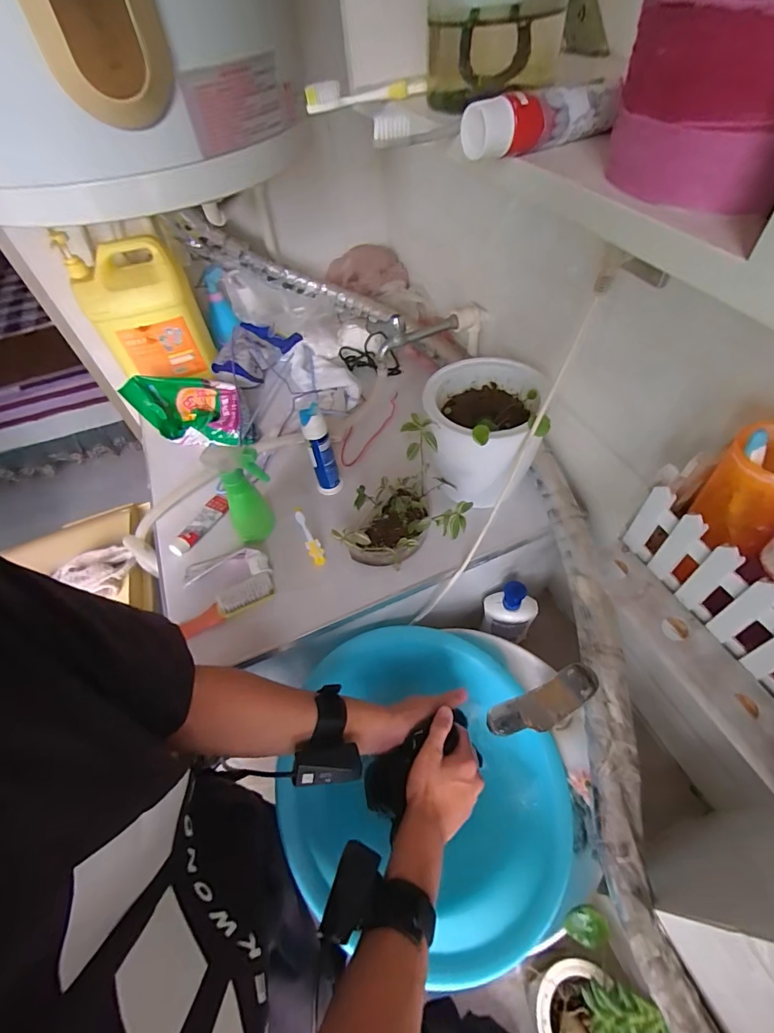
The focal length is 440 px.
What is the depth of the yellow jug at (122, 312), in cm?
85.1
